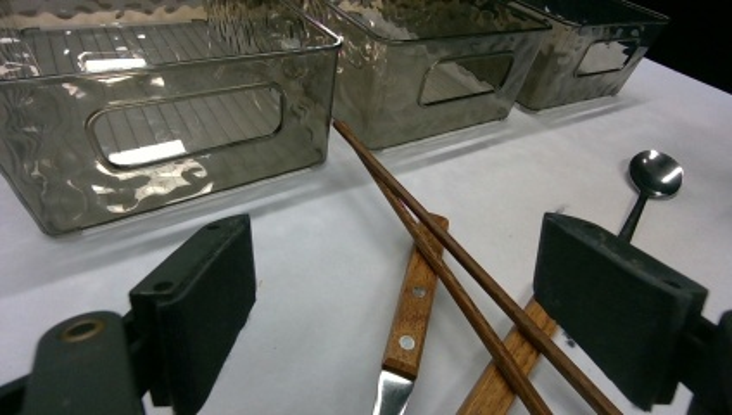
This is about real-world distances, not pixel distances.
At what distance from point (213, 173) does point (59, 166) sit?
0.206ft

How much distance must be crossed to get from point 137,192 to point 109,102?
47 millimetres

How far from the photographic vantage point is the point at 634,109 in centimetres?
38.0

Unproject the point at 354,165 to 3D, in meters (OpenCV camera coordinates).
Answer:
(-0.007, -0.028, 0.246)

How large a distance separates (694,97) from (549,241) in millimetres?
502

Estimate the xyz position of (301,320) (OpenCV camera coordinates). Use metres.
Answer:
(-0.028, 0.049, 0.161)

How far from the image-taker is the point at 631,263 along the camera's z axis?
68mm

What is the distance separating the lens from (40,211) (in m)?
0.160

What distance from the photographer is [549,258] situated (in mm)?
88

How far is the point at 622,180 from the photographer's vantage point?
279 millimetres

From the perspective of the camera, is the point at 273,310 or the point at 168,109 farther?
the point at 168,109

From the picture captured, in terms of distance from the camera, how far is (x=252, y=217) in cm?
20.1

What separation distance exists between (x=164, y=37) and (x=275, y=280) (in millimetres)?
289

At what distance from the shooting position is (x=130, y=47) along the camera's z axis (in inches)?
12.53

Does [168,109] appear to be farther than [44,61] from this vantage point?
No

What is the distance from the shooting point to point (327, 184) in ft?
0.751

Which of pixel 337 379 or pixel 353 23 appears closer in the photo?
pixel 337 379

